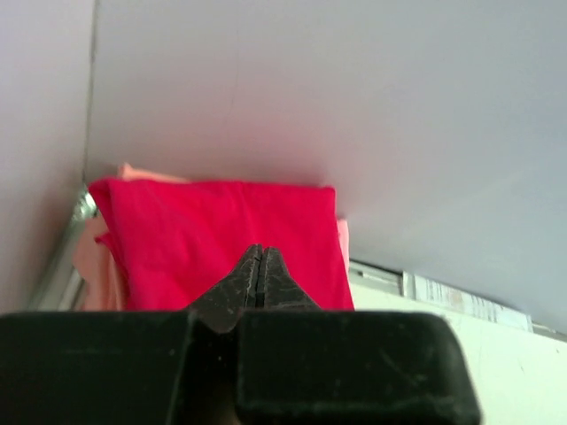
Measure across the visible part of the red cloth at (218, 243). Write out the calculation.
Physical span ≈ 20.3 cm
Edge pixels: (105, 243), (338, 243)
Span in the image = 338 − 105 = 233 px
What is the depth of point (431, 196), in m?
0.372
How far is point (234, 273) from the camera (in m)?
0.110
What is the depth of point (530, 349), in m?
0.590
